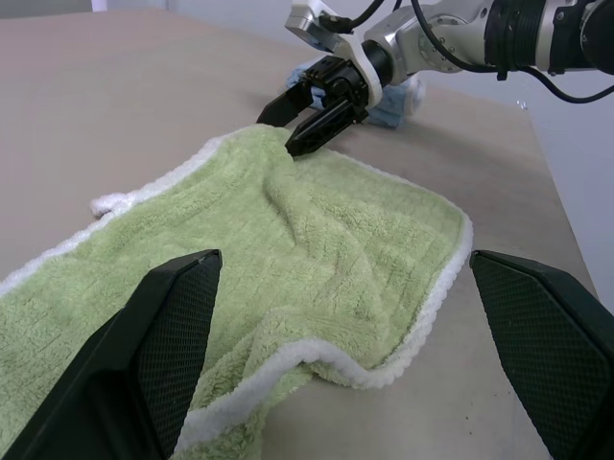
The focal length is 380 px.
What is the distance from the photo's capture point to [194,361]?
84mm

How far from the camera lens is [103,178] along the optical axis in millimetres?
258

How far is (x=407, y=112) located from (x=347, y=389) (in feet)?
1.082

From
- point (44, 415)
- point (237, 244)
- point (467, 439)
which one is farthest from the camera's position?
point (237, 244)

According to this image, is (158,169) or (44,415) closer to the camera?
(44,415)

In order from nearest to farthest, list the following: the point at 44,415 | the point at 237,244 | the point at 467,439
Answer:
the point at 44,415 < the point at 467,439 < the point at 237,244

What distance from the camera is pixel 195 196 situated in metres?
0.240

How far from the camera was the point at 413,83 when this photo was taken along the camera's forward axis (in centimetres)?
39.3

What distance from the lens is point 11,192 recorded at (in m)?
0.230

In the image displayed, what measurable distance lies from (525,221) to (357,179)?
15.0 centimetres

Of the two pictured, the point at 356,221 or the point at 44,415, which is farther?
the point at 356,221

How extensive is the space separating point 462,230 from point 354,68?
0.160 meters

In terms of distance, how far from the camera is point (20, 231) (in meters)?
0.205

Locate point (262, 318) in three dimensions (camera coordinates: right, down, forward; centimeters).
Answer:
(-2.0, 3.9, 17.0)

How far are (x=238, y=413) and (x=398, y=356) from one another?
0.081 meters

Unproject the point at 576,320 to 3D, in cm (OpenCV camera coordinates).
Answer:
(4.7, 1.6, 6.5)

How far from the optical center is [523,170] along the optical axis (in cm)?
40.2

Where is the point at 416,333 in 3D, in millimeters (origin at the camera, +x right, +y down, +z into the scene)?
(55, 51, 190)

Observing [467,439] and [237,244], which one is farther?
[237,244]

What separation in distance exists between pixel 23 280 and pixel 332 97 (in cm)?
24.6

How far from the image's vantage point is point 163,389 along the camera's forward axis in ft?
0.223

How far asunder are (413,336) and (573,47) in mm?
237

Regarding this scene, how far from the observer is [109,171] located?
267 mm
